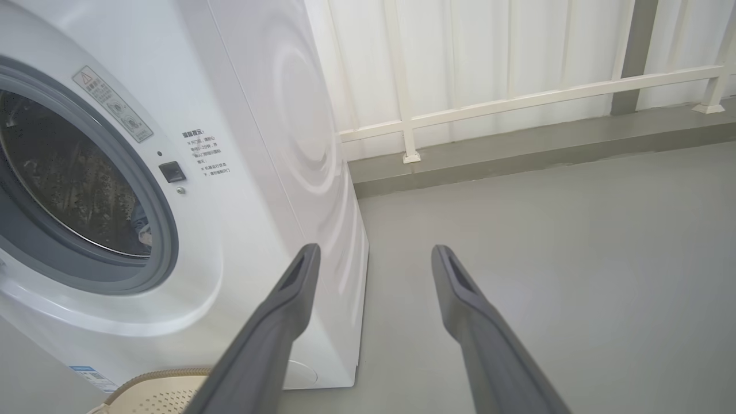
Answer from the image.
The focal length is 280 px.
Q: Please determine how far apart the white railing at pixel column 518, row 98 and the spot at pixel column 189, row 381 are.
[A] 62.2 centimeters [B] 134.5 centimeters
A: [B]
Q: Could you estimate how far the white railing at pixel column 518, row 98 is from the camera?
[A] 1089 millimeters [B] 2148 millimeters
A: [A]
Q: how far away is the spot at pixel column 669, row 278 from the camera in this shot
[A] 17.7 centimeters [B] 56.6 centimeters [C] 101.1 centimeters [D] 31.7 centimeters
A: [B]
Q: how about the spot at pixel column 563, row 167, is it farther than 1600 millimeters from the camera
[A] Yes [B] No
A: [B]
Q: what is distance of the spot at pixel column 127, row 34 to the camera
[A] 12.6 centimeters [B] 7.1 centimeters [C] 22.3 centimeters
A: [C]
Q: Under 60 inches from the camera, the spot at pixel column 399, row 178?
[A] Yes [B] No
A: [A]
